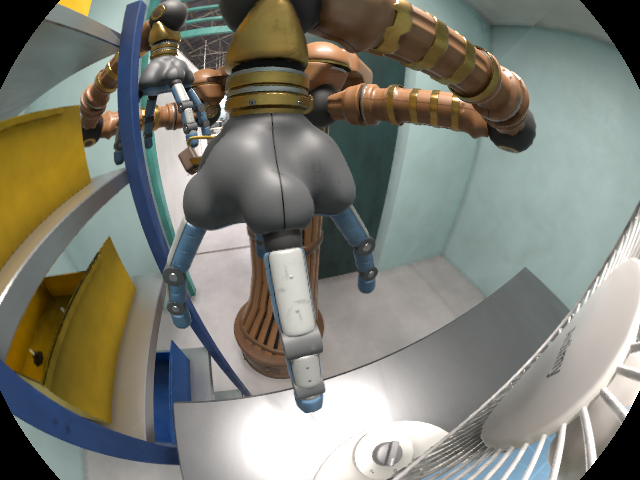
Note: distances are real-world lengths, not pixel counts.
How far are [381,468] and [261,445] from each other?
0.144 meters

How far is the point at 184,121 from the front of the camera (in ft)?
0.872

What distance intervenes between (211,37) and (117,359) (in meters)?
12.948

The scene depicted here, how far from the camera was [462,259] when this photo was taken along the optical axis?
2.183 m

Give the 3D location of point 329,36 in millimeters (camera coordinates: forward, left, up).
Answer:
(110, -7, 155)

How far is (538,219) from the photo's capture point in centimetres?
120.6

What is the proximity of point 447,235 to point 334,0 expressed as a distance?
108.63 inches

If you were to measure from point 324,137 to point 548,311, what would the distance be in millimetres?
729

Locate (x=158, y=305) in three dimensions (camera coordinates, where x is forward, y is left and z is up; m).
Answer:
(0.329, 0.325, -0.132)

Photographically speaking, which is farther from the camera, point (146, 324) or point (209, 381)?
point (209, 381)

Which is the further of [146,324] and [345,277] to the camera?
[345,277]

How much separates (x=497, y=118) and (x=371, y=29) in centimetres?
19.8

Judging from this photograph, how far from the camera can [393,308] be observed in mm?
1780

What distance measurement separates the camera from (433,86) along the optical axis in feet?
3.979

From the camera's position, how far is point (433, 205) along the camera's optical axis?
1.935 meters

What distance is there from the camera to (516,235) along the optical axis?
146.4 centimetres

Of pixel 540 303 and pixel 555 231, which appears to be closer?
pixel 540 303

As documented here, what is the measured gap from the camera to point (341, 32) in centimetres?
10.2

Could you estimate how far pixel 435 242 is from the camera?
90.79 inches

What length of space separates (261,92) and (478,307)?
1.737 ft

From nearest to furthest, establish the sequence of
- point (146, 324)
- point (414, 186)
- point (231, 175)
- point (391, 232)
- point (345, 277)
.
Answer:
point (231, 175) → point (146, 324) → point (414, 186) → point (391, 232) → point (345, 277)

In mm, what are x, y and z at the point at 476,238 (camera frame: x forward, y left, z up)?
(1959, -1768, 17)

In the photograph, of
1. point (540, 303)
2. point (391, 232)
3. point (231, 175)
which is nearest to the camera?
point (231, 175)
